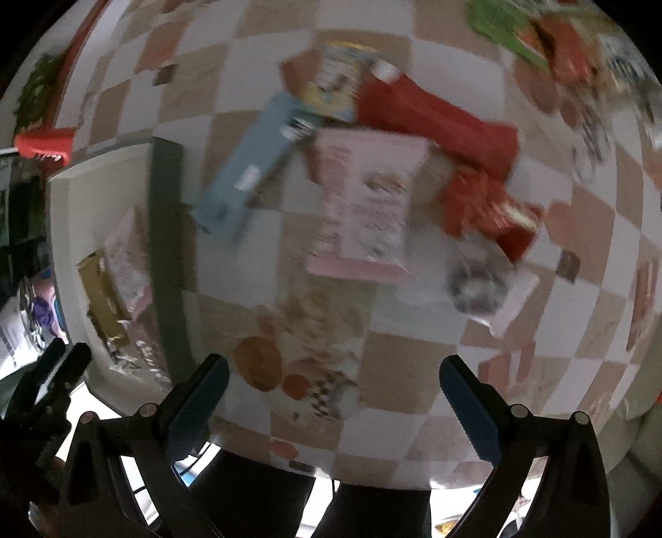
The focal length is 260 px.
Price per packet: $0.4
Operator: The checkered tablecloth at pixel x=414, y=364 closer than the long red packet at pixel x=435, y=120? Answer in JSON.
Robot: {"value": false}
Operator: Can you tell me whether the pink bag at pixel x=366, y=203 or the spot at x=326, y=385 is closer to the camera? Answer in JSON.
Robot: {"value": "pink bag at pixel x=366, y=203"}
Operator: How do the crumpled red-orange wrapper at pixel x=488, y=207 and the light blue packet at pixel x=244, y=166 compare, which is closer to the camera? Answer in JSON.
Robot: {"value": "crumpled red-orange wrapper"}
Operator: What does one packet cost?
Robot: $0.4
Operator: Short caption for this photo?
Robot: Gripper above snacks on a table
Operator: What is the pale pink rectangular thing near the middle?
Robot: A snack packet
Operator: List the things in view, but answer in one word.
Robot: Packets
